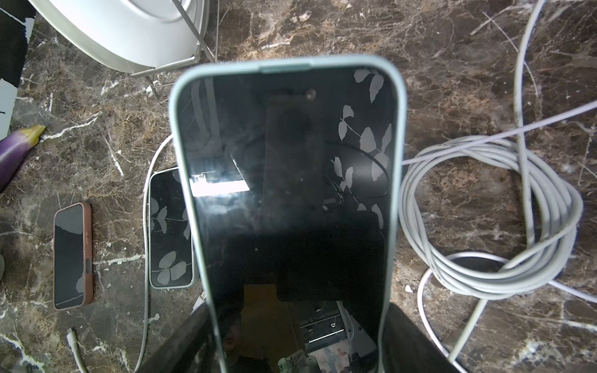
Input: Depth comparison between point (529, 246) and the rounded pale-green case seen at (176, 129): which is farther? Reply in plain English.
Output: Looking at point (529, 246) and the rounded pale-green case seen at (176, 129), the one further back is point (529, 246).
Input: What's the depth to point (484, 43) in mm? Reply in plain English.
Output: The depth of point (484, 43) is 215 mm.
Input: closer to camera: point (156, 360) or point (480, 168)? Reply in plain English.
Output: In the depth comparison of point (156, 360) and point (480, 168), the closer one is point (156, 360).
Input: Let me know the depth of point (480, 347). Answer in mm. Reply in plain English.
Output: The picture puts point (480, 347) at a depth of 185 mm.
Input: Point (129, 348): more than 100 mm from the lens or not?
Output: yes
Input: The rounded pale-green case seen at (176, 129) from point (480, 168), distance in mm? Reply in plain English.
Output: The rounded pale-green case seen at (176, 129) and point (480, 168) are 257 mm apart.
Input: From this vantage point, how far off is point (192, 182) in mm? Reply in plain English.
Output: The camera is separated from point (192, 182) by 68 mm.
